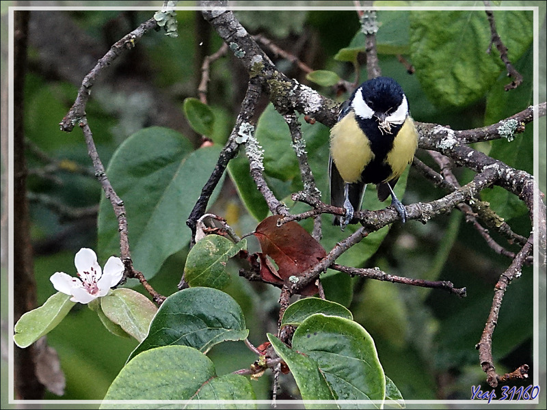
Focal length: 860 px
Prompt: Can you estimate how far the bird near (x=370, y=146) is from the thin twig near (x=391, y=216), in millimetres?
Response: ~110 millimetres

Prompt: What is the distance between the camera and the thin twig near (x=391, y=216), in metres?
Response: ~0.573 metres

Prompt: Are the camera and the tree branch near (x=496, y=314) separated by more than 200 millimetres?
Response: yes

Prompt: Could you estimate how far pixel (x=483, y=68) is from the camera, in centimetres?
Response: ~72.5 centimetres

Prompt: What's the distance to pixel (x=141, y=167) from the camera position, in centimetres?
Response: ~74.4 centimetres

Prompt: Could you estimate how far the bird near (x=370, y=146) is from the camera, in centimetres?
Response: ~67.0 centimetres

